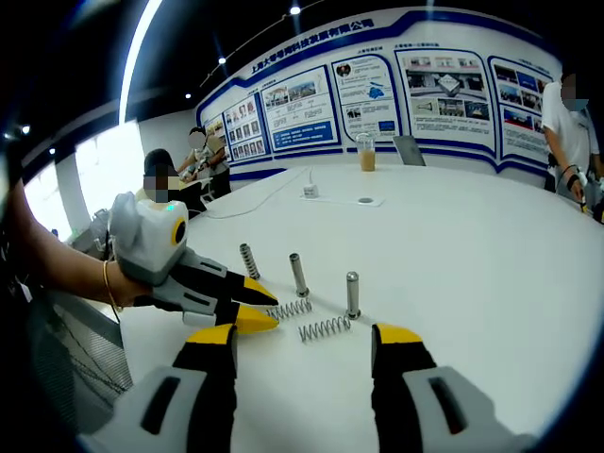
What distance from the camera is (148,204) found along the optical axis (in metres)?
0.13

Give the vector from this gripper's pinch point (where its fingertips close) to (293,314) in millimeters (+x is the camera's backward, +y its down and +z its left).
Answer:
(-90, 32, 17)

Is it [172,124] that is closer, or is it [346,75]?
[346,75]

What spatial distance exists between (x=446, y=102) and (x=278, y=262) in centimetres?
212.9

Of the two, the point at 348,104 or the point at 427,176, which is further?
the point at 348,104

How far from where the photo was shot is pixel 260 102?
253.4cm

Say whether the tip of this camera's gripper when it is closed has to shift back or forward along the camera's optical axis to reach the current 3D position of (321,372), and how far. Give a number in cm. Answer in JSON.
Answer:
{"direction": "forward", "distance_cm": 2.0}

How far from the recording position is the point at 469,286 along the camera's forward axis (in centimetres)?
18.3

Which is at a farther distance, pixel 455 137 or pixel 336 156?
pixel 336 156

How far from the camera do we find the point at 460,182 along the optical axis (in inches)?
21.79

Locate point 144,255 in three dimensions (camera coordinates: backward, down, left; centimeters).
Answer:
(-12.0, 1.7, 12.9)

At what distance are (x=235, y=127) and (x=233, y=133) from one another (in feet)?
0.45

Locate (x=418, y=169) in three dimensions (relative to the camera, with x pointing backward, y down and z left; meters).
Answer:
(-0.782, -0.299, -0.525)

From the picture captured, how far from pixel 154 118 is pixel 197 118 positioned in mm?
1139

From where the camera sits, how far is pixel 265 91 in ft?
7.81

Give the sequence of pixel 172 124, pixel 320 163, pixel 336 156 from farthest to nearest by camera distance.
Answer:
pixel 172 124 > pixel 320 163 > pixel 336 156

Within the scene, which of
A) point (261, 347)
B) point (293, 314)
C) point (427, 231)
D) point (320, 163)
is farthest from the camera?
point (320, 163)

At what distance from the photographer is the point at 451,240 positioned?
27.7 cm

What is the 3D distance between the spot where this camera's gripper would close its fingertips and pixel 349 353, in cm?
7.1

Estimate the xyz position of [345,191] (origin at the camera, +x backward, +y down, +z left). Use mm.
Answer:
(-603, -133, -126)

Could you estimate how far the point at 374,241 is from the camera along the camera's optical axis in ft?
1.06

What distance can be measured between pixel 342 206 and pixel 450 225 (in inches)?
10.62

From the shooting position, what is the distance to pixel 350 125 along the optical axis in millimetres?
2017

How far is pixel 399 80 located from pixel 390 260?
211.4cm

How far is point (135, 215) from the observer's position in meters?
0.11

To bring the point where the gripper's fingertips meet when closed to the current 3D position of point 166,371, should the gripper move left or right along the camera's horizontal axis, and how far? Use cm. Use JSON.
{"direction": "left", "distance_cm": 5.6}

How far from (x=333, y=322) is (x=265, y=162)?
3.30 metres
